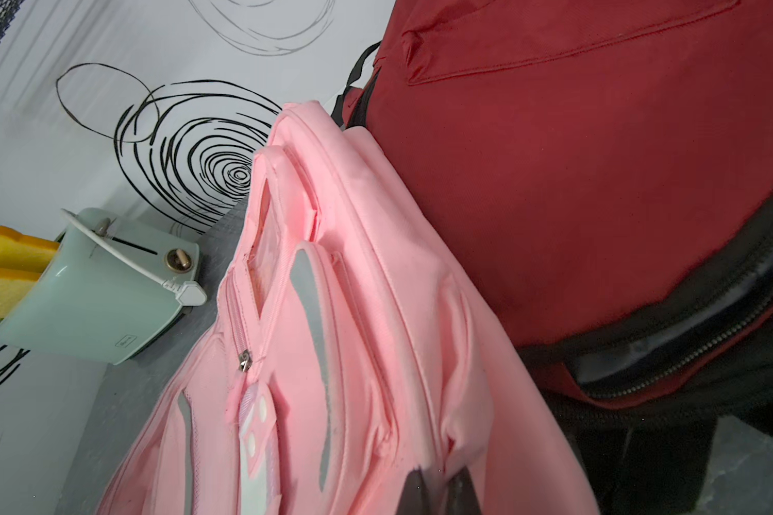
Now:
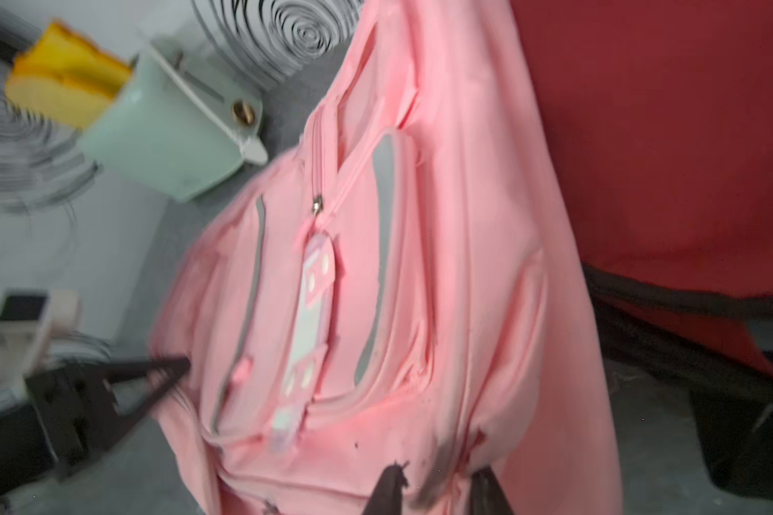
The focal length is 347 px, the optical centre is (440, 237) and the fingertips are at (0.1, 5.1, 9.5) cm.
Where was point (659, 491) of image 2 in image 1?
out of view
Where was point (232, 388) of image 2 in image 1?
out of view
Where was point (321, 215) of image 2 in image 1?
[251, 368]
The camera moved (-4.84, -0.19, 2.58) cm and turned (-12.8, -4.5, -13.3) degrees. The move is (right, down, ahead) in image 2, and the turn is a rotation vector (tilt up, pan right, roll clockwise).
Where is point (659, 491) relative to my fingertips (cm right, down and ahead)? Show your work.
In image 1: out of view, so can't triangulate
Depth by eye ≈ 17.1 cm
Right of the camera ≈ 10.8 cm
Down from the camera ≈ 11.7 cm
From the fingertips = (right, down, depth) - fingertips = (10.8, 11.7, 17.1) - (0.1, 5.1, 9.5) = (10.7, 6.6, 7.6) cm
Would the fingertips close on that exact spot? no
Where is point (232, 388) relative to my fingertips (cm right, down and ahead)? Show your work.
In image 1: out of view, so can't triangulate
Depth by eye ≈ 27.4 cm
Right of the camera ≈ -16.5 cm
Down from the camera ≈ 11.1 cm
From the fingertips = (right, down, depth) - fingertips = (-16.5, 11.1, 27.4) - (0.1, 5.1, 9.5) = (-16.6, 6.0, 17.9) cm
Would the fingertips close on that exact spot? no
